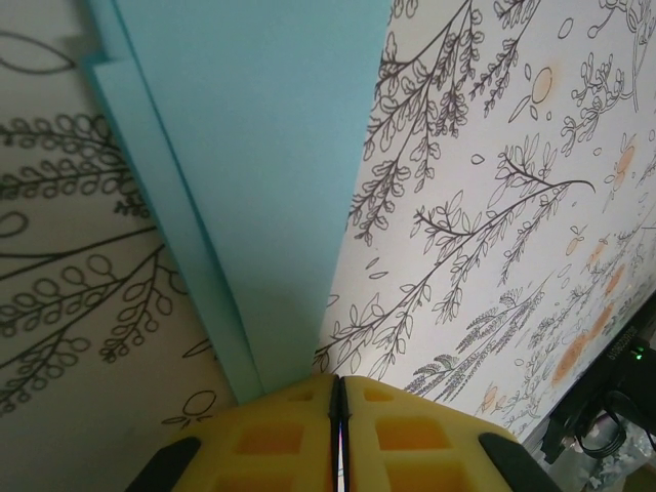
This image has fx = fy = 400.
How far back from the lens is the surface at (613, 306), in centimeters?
27.3 cm.
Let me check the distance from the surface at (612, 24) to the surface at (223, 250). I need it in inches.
About 5.0 in, straight-line.
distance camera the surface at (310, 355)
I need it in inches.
I'd say 3.3 in.
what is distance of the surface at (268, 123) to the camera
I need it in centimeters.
The camera is 5.7 cm from the surface at (268, 123).
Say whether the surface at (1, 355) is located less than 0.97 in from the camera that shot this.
No
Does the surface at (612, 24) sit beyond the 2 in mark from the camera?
Yes
